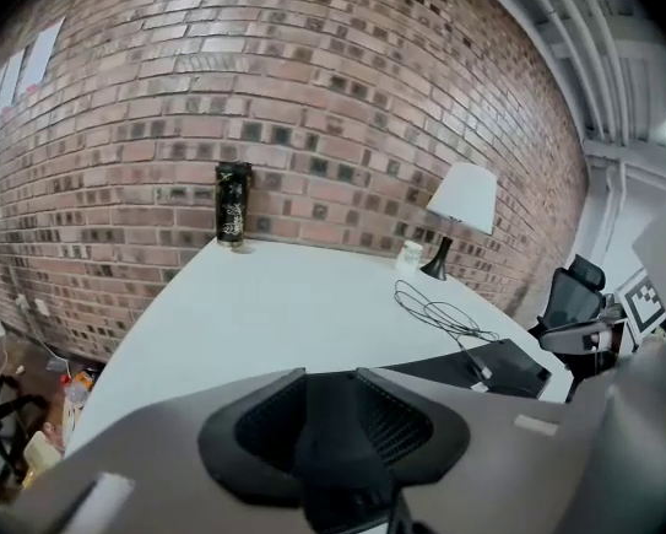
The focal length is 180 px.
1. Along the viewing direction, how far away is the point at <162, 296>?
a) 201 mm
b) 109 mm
a)
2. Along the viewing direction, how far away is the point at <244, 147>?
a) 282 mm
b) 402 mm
b)
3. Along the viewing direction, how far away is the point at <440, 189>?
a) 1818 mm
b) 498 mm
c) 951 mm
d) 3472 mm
b)
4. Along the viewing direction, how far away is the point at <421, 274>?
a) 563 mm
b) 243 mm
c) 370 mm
a)
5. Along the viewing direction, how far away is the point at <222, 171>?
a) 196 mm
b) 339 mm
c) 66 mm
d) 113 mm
b)
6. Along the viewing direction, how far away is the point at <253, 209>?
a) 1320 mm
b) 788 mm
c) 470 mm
c)
